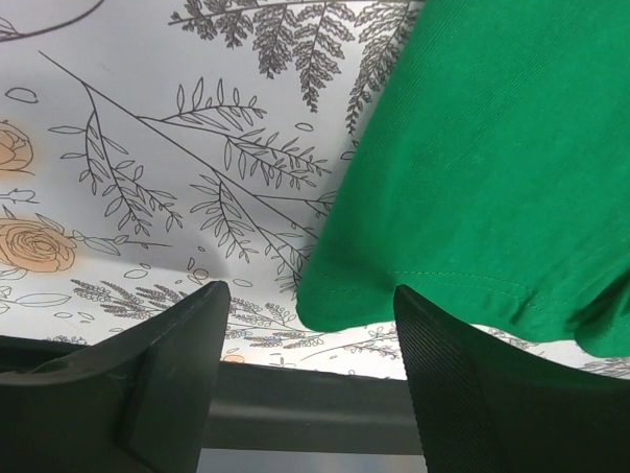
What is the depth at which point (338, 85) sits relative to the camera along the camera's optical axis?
0.106 metres

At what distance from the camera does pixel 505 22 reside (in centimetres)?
9.7

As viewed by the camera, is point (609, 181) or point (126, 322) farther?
point (126, 322)

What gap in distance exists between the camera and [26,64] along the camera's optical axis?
3.75 inches

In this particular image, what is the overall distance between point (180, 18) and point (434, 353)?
0.097m

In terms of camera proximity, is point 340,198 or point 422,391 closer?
point 422,391

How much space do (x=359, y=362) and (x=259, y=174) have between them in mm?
132

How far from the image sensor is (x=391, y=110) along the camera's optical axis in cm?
11.1

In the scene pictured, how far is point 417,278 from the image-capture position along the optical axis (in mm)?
163

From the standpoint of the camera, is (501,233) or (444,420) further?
(501,233)

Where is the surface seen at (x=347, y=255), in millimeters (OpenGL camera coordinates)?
(12, -7, -147)

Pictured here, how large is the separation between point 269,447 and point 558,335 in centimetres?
21.1

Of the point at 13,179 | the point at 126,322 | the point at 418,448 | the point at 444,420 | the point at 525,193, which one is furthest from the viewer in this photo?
the point at 418,448

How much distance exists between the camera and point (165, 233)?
0.138 m

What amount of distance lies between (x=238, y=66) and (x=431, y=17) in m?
0.047

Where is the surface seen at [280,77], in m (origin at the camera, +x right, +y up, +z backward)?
(-0.009, 0.040, -0.104)

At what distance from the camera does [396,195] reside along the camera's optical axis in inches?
5.18

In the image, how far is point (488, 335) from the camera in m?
0.095

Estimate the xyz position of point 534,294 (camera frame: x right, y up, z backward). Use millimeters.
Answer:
(96, -25, -178)

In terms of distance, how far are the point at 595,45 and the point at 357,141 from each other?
0.210ft

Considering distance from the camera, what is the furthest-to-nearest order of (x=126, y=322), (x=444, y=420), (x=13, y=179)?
(x=126, y=322) → (x=13, y=179) → (x=444, y=420)

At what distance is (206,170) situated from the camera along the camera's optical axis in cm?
12.1

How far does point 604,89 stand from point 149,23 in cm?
11.9
